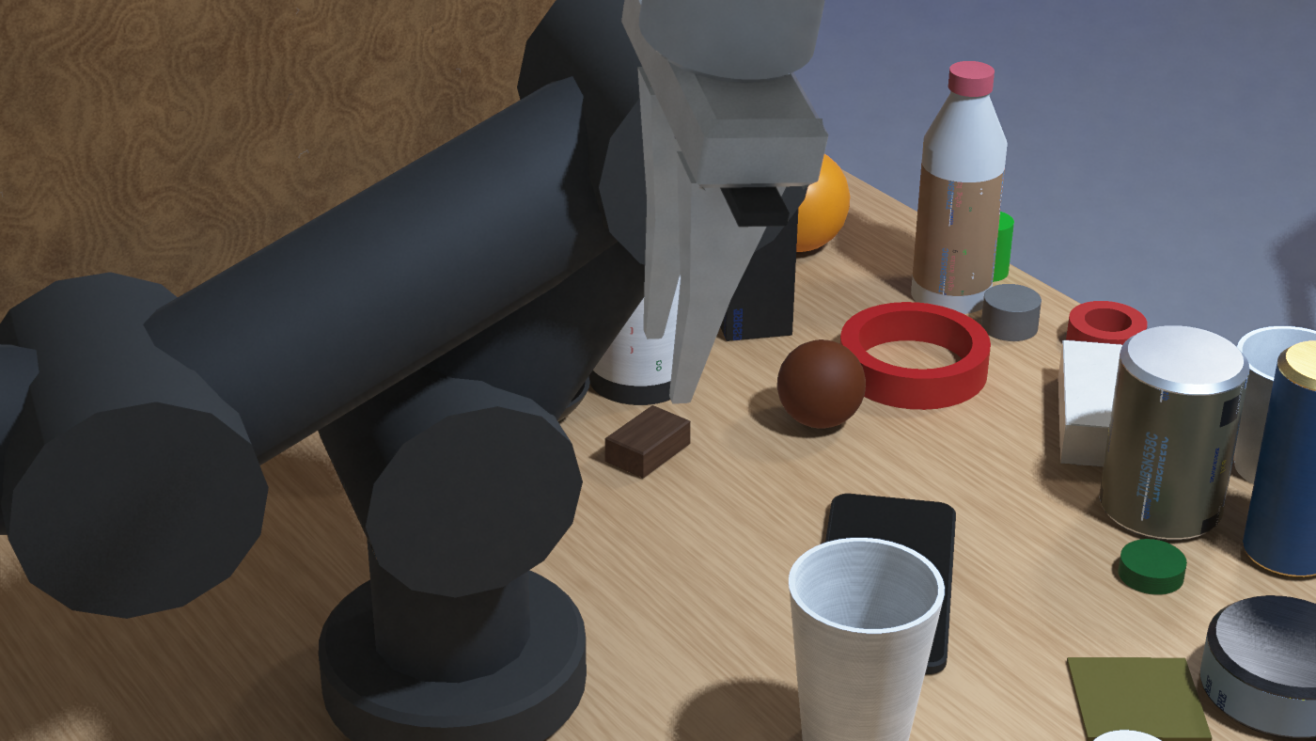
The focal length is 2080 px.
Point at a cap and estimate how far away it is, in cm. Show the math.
Position in the image: (1152, 566)
Edge pixels: (1120, 561), (1185, 572)
Span in the image = √((1185 - 1120)² + (572 - 561)²) = 66 px
Actual span ≈ 3.7 cm
Depth = focal length · actual span / span in the image = 2080 · 3.7 / 66 = 116.6 cm
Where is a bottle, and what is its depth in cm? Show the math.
Position in the image: (960, 195)
Edge pixels: (948, 308), (973, 61)
Span in the image = √((973 - 948)² + (308 - 61)²) = 248 px
Actual span ≈ 17.5 cm
Depth = focal length · actual span / span in the image = 2080 · 17.5 / 248 = 146.8 cm
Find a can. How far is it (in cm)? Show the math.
Position in the image: (1173, 432)
Edge pixels: (1155, 538), (1190, 327)
Span in the image = √((1190 - 1155)² + (538 - 327)²) = 214 px
Actual span ≈ 12.6 cm
Depth = focal length · actual span / span in the image = 2080 · 12.6 / 214 = 122.5 cm
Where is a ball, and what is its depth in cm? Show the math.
Position in the image: (821, 384)
Edge pixels: (821, 339), (821, 428)
Span in the image = 428 - 339 = 89 px
Actual span ≈ 5.6 cm
Depth = focal length · actual span / span in the image = 2080 · 5.6 / 89 = 130.9 cm
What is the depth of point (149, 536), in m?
0.88
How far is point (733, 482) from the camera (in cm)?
128.7
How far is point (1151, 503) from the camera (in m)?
1.22
